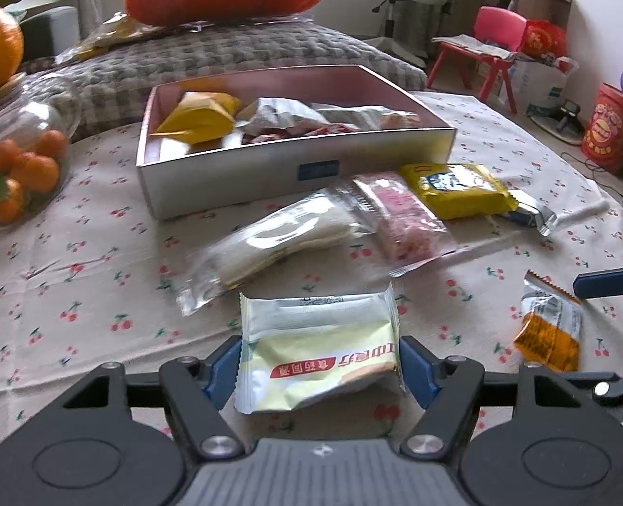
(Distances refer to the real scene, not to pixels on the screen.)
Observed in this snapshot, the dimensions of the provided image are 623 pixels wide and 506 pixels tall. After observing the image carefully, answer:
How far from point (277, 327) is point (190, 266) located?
0.283 ft

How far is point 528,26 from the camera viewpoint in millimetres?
1083

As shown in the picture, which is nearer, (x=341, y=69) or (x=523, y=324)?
(x=523, y=324)

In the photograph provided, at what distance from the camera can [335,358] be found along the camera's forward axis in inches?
5.56

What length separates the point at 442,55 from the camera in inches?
53.54

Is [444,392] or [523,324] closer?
[444,392]

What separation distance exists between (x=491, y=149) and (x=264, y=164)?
26.5 centimetres

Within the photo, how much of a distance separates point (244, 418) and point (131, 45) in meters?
0.551

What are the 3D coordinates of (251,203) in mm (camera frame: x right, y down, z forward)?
(-44, -36, 249)

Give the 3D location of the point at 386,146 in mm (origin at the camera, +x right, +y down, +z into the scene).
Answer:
(57, -82, 253)

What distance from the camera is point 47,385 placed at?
0.471ft

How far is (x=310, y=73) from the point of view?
14.88 inches

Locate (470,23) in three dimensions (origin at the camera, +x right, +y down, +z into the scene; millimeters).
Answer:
(1011, -1499, 1723)

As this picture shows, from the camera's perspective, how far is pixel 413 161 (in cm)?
27.2

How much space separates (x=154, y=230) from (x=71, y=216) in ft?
0.305

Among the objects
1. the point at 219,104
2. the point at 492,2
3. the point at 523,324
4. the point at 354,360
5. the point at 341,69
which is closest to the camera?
the point at 354,360

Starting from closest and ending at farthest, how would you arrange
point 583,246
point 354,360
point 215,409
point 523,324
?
point 215,409 < point 354,360 < point 523,324 < point 583,246

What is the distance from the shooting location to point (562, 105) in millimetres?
1261

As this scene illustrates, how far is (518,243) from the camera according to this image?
23.0 cm

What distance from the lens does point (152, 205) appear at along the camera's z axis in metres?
0.224

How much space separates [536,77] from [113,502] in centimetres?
181.4

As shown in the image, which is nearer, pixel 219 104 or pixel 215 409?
pixel 215 409

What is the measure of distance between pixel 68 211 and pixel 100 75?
0.208 meters
